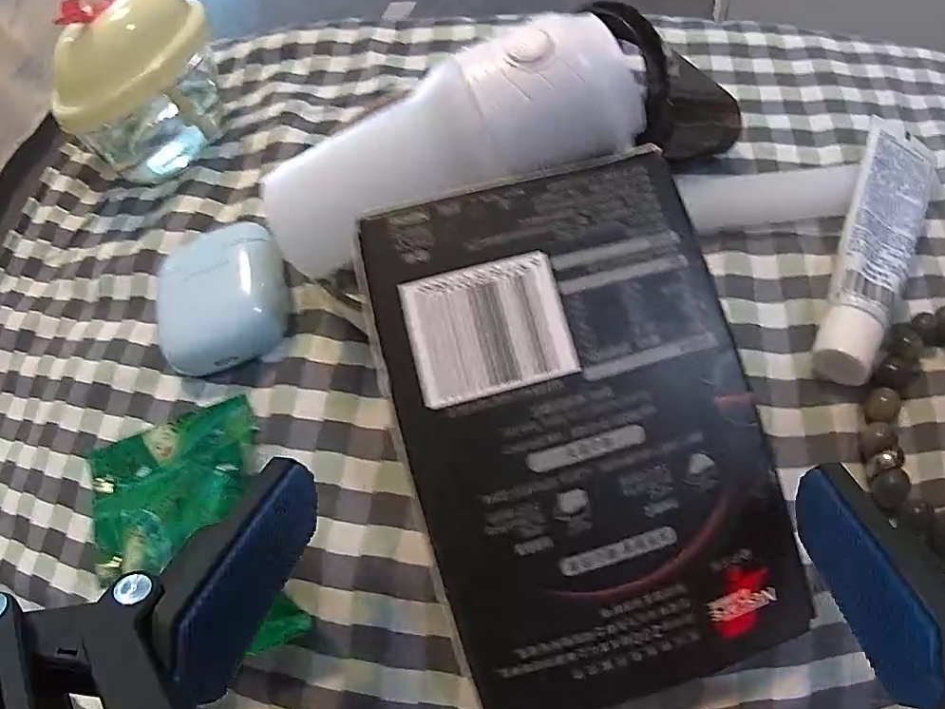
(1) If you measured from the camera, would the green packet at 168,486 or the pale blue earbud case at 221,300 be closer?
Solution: the green packet
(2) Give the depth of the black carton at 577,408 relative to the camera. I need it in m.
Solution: approximately 0.118 meters
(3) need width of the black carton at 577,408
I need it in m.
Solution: approximately 0.074 meters
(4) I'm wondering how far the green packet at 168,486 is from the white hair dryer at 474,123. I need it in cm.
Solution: approximately 13.5 centimeters
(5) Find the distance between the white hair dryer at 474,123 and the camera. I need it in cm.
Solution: approximately 13.0 centimeters
